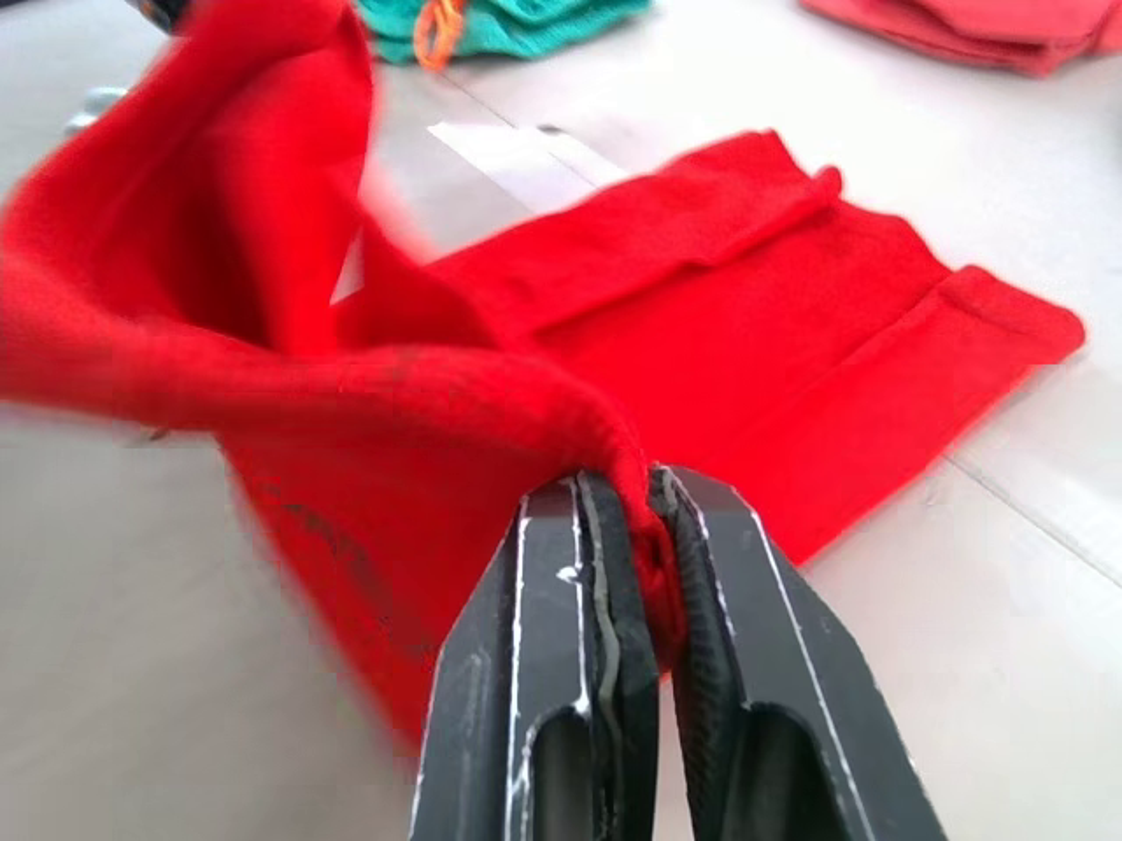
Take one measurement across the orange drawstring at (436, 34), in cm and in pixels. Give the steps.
True span ≈ 2.8 cm
Edge pixels: (414, 33), (459, 36)
Span in the image = sqrt((459 - 414)^2 + (36 - 33)^2) = 45 px
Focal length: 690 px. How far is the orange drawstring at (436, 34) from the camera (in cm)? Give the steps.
Distance = focal length * true span / span in the image = 690 * 2.8 / 45 = 42.9 cm
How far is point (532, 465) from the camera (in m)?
0.087
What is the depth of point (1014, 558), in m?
0.197
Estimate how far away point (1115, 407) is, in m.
0.224
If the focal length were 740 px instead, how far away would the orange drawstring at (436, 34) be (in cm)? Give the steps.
Distance = focal length * true span / span in the image = 740 * 2.8 / 45 = 46.0 cm
